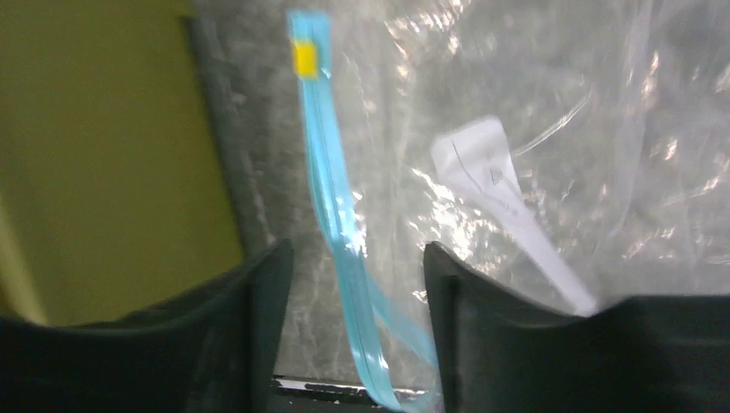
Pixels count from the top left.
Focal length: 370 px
Query: Depth of the white paper slip seen at (504, 184) from the viewer?
Result: 236 mm
Query: Depth of the zip-top bag seen at (559, 113) from the viewer?
Result: 214 mm
Query: Depth of the surface at (257, 272) from the viewer?
Result: 111 mm
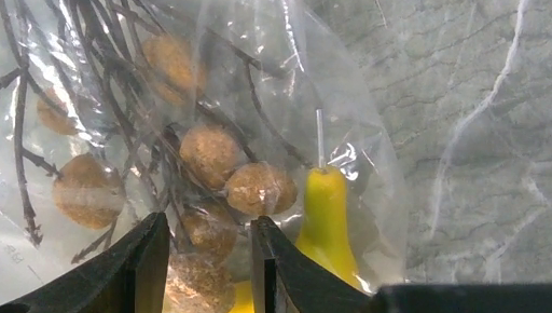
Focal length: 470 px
Query: Depth of the yellow banana seen at (323, 218) from the viewer?
Result: 160 mm
Query: Depth of the surface at (96, 1) from the viewer?
Result: 164 mm
Query: Depth of the surface at (373, 30) from the viewer?
Result: 141 mm
